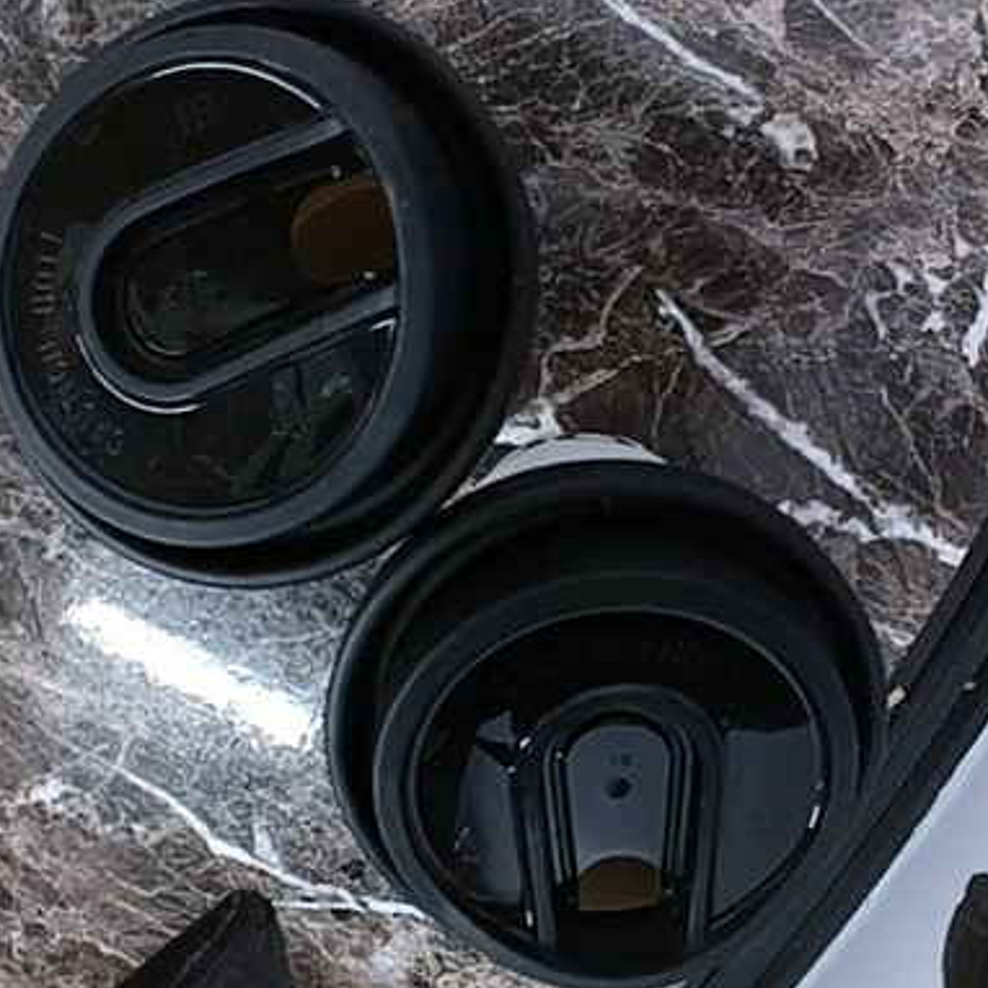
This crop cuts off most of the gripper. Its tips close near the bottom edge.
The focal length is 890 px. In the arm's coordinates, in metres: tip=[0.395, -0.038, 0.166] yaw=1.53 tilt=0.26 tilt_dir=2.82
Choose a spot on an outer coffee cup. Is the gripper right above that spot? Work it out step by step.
Outer coffee cup: at (611, 717)
Where the gripper would land: (605, 820)
Error right in the picture ≈ 0.001 m
Error up in the picture ≈ 0.016 m
Picture right, in the arm's axes = (cos(yaw), sin(yaw)) = (cos(1.53), sin(1.53)) = (0.041, 0.999)
Picture up, in the arm's axes = (-sin(yaw), cos(yaw)) = (-0.999, 0.041)
Move = error right × picture right + error up × picture up = 0.001 × (0.041, 0.999) + 0.016 × (-0.999, 0.041) = (-0.016, 0.002) m
New position = tip + move = (0.395, -0.038) + (-0.016, 0.002) = (0.379, -0.036) m
Length of the move = √((-0.016)² + 0.002²) = 0.016 m
Lined up (within 0.02 m)? 0.016 < 0.02, so yes
